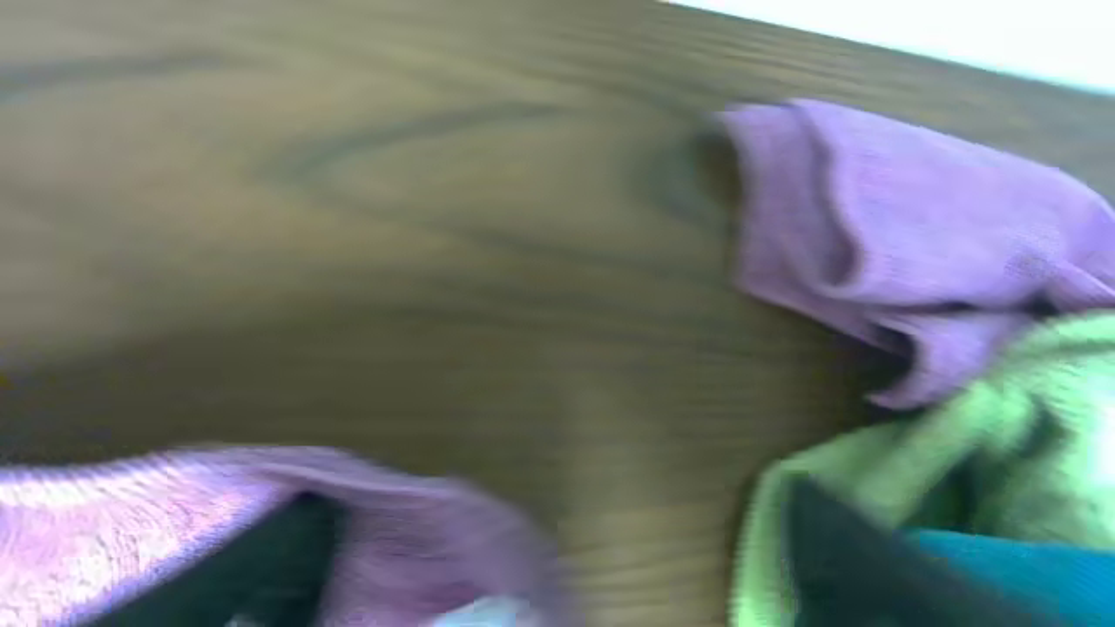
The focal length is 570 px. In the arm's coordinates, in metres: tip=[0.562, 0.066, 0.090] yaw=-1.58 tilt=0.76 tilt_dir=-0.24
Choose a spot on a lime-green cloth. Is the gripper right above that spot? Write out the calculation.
Lime-green cloth: at (1028, 425)
Going straight down, the gripper lands at: (490, 503)
Gap right in the image: about 0.158 m
Gap up in the image: about 0.023 m
Image right, in the arm's axes = (cos(yaw), sin(yaw)) = (cos(-1.58), sin(-1.58)) = (-0.009, -1.000)
Image up, in the arm's axes = (-sin(yaw), cos(yaw)) = (1.000, -0.009)
Move = gap right * image right + gap up * image up = 0.158 * (-0.009, -1.000) + 0.023 * (1.000, -0.009) = (0.022, -0.158) m
New position = tip + move = (0.562, 0.066) + (0.022, -0.158) = (0.584, -0.092) m
Distance to move = sqrt(0.022^2 + (-0.158)^2) = 0.160 m
Lined up (within 0.02 m)? 0.160 >= 0.02, so no
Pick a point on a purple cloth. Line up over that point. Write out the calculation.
Purple cloth: at (919, 234)
Going straight down, the gripper lands at: (490, 503)
Gap right in the image: about 0.144 m
Gap up in the image: about 0.091 m
Image right, in the arm's axes = (cos(yaw), sin(yaw)) = (cos(-1.58), sin(-1.58)) = (-0.009, -1.000)
Image up, in the arm's axes = (-sin(yaw), cos(yaw)) = (1.000, -0.009)
Move = gap right * image right + gap up * image up = 0.144 * (-0.009, -1.000) + 0.091 * (1.000, -0.009) = (0.090, -0.145) m
New position = tip + move = (0.562, 0.066) + (0.090, -0.145) = (0.652, -0.079) m
Distance to move = sqrt(0.090^2 + (-0.145)^2) = 0.171 m
Lined up before the move (within 0.02 m)? 0.171 >= 0.02, so no
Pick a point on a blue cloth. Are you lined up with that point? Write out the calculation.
Blue cloth: at (1054, 575)
Going straight down, the gripper lands at: (490, 503)
Gap right in the image: about 0.141 m
Gap up in the image: about -0.017 m
Image right, in the arm's axes = (cos(yaw), sin(yaw)) = (cos(-1.58), sin(-1.58)) = (-0.009, -1.000)
Image up, in the arm's axes = (-sin(yaw), cos(yaw)) = (1.000, -0.009)
Move = gap right * image right + gap up * image up = 0.141 * (-0.009, -1.000) + (-0.017) * (1.000, -0.009) = (-0.018, -0.141) m
New position = tip + move = (0.562, 0.066) + (-0.018, -0.141) = (0.544, -0.075) m
Distance to move = sqrt((-0.018)^2 + (-0.141)^2) = 0.142 m
Lined up (within 0.02 m)? 0.142 >= 0.02, so no
